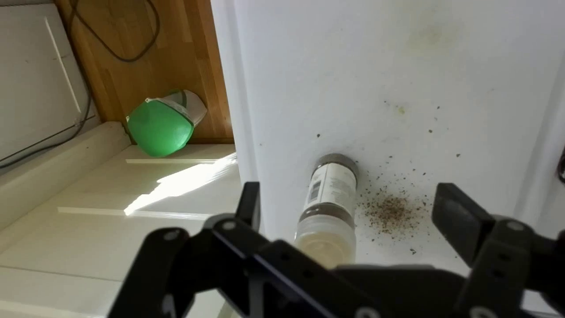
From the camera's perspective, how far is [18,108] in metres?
1.277

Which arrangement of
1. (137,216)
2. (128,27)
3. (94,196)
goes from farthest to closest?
(128,27) → (94,196) → (137,216)

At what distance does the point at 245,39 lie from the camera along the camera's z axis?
0.920 ft

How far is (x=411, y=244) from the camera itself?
34.0cm

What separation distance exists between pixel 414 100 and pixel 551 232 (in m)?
0.187

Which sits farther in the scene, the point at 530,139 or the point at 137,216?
the point at 137,216

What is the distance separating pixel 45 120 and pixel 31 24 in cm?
38.8

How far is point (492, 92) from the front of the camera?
0.254m

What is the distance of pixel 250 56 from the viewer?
0.940 feet

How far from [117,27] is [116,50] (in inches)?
4.02

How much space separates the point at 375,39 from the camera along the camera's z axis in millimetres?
255

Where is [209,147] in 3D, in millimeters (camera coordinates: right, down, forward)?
(-357, -59, 1522)

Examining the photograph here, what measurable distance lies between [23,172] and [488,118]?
1.478 meters

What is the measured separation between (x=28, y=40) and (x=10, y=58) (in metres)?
0.110

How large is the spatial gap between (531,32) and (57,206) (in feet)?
4.678

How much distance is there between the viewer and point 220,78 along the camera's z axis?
4.574 feet

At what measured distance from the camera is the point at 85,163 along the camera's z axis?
1434mm

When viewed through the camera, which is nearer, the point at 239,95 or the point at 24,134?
the point at 239,95

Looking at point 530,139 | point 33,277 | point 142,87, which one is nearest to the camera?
point 530,139

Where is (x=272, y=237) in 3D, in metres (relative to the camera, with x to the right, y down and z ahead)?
(-0.015, 0.093, 0.386)

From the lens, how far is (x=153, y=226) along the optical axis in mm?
1010

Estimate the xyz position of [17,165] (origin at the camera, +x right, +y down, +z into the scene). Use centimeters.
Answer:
(-104.6, 2.2, 126.8)

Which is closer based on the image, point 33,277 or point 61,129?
point 33,277
